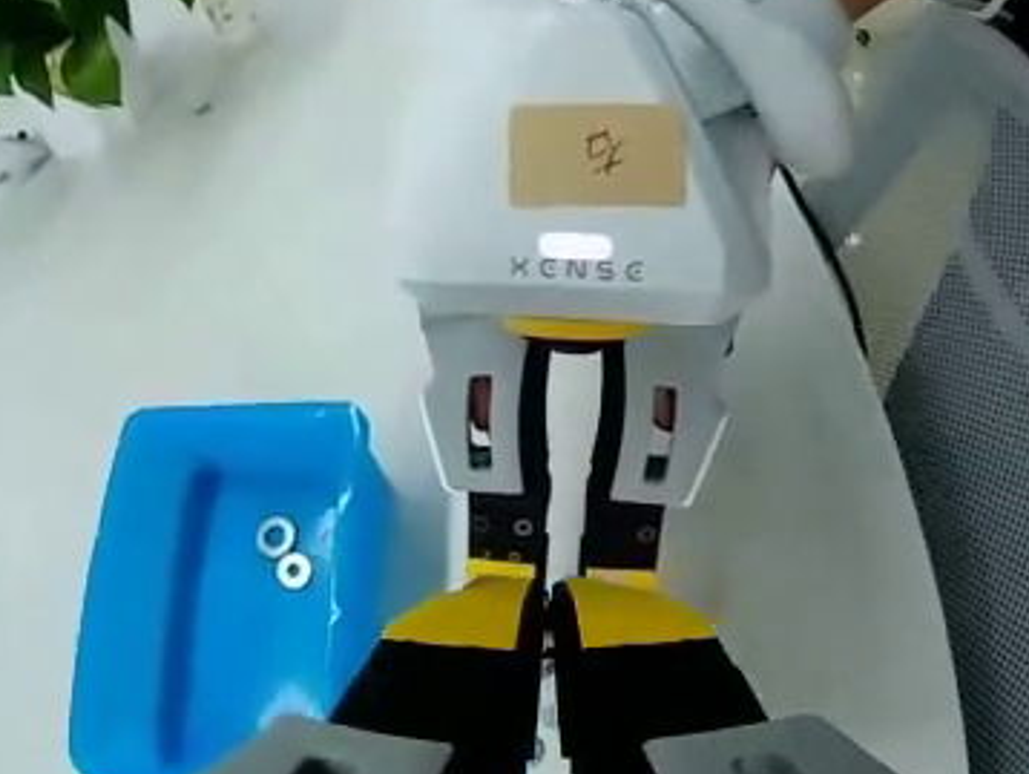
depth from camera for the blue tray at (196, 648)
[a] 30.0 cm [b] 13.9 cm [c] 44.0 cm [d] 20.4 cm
d
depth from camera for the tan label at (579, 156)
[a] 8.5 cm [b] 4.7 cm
a
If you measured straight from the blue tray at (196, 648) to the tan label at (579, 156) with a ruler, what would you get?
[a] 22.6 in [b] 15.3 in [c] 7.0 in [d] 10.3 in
d
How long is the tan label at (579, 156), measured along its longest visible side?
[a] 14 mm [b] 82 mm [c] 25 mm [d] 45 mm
c
